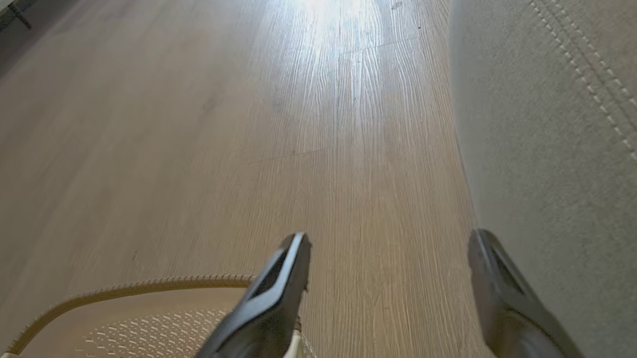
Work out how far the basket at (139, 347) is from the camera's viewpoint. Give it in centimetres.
43.2 centimetres
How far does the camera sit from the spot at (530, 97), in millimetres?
198 millimetres
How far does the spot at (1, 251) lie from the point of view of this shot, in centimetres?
78.3 centimetres
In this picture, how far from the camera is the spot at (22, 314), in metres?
0.660 metres
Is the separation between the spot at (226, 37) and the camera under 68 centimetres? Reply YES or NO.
NO
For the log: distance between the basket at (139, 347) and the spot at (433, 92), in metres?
0.570 metres
